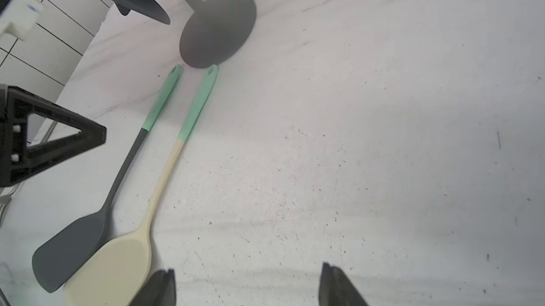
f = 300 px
Checking alignment with the grey spatula @ (72,251): does the arm go left or right? Answer in JSON.

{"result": "left"}

how much further does the gripper need to advance to be level with the grey spatula @ (72,251)
[centimeters] A rough figure will do. Answer in JSON.

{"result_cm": 21}

Fingertips: closer than 50 cm to the cream blade @ (114,277)? Answer in JSON.

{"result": true}

